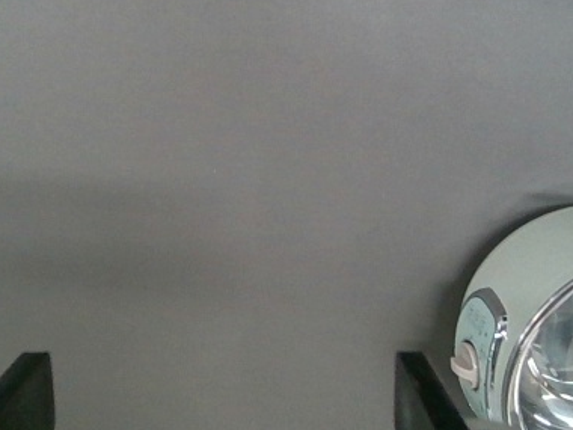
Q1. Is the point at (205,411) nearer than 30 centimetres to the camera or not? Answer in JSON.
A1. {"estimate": false}

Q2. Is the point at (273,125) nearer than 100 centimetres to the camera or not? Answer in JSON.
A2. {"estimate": true}

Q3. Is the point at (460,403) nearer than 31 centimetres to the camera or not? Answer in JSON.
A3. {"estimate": false}

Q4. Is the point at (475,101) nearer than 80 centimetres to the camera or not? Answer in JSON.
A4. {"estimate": true}

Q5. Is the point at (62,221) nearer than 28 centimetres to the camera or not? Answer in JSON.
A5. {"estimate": false}

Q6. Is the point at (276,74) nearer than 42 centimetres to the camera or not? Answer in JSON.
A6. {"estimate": false}

